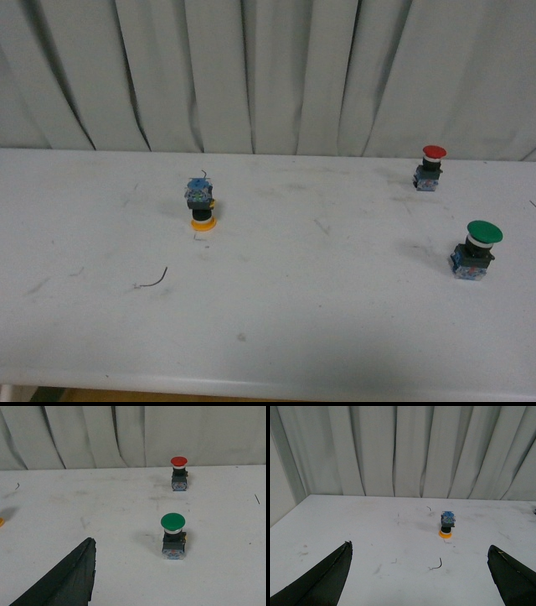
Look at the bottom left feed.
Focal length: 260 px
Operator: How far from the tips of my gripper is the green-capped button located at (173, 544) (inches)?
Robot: 12.5 inches
